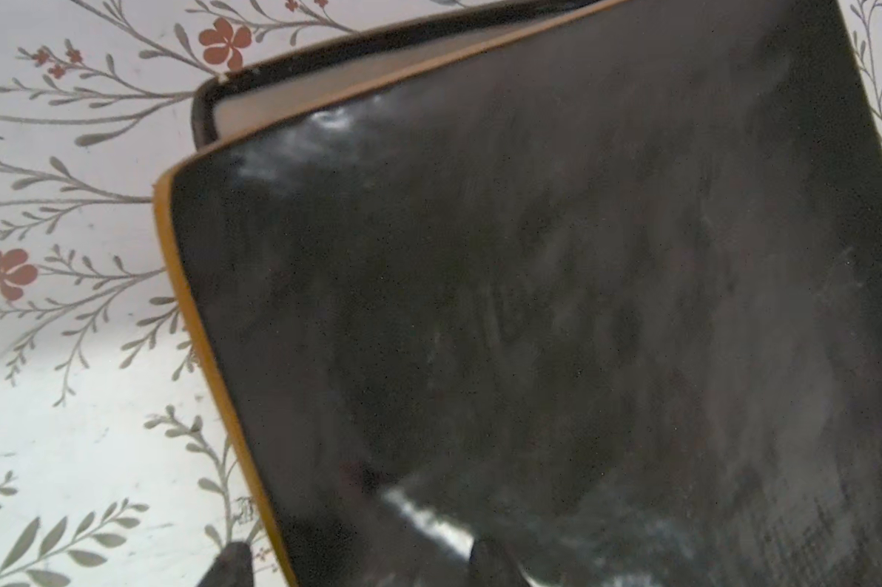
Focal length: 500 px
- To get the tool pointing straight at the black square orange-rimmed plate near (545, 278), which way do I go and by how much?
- Needs 45mm to the right and 34mm up to point at the black square orange-rimmed plate.
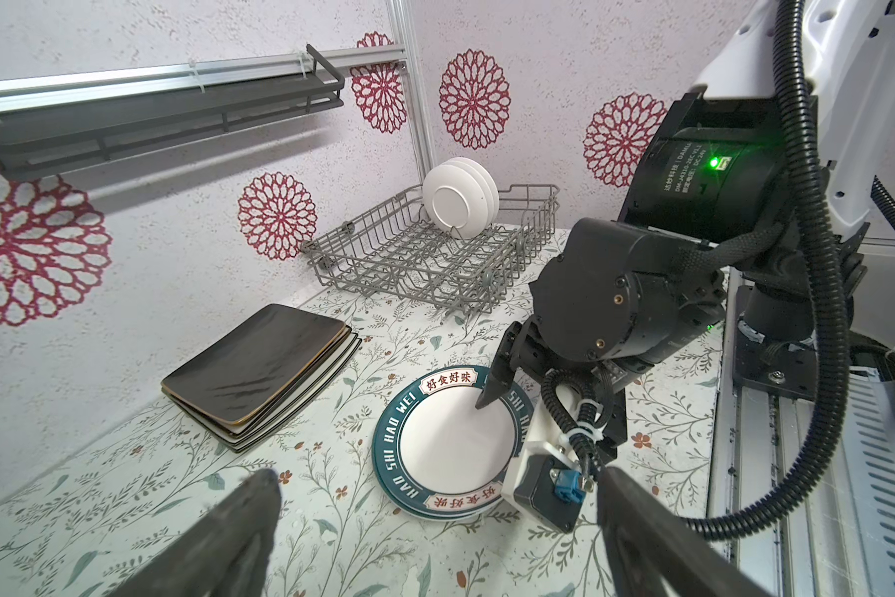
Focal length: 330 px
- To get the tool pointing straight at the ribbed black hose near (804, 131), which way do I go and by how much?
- Needs 172mm to the right and 82mm up to point at the ribbed black hose near (804, 131).
